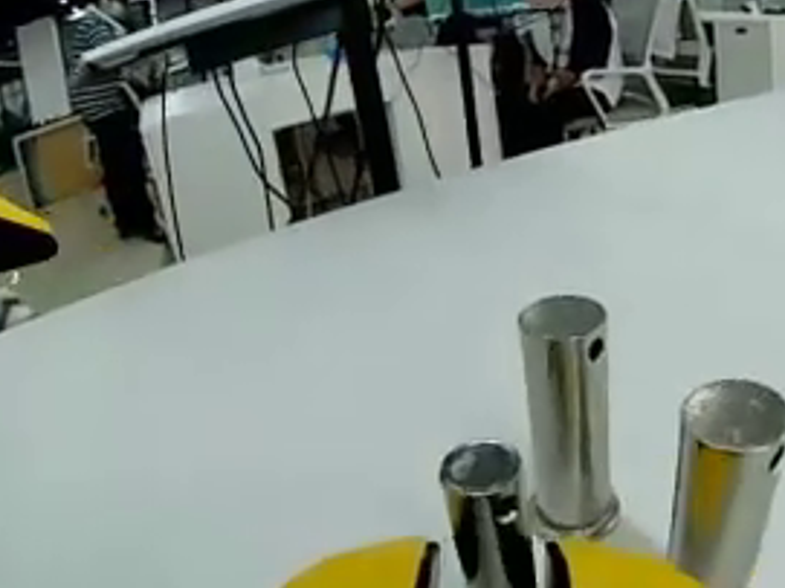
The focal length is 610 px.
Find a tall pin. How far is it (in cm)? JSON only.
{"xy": [566, 409], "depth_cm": 13.2}
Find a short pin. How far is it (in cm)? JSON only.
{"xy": [493, 563], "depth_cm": 9.8}
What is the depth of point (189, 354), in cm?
27.3
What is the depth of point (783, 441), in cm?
8.7
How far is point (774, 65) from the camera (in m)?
2.747
